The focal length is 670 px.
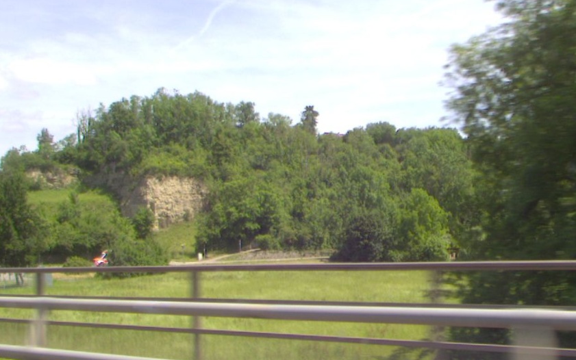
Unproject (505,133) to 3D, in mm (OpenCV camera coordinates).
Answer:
(5264, -1070, 16290)

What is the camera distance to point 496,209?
19.5m

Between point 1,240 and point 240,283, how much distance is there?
87.0 feet

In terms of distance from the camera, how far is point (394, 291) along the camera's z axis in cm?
6089

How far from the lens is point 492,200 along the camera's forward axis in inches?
795

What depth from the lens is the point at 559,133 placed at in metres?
12.7

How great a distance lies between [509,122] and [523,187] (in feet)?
12.5

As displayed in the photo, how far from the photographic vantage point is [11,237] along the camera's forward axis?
75357 millimetres

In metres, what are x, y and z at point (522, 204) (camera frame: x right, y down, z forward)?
(4.86, 0.49, 13.72)

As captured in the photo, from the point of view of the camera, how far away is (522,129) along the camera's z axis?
49.7 ft

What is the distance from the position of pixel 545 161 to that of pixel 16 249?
232 ft

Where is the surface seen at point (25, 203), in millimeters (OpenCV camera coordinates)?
(-28854, 2692, 76003)

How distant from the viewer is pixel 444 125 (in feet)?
49.3

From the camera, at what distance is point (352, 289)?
2597 inches

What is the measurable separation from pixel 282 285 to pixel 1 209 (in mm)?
32430

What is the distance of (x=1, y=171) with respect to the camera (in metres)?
77.7
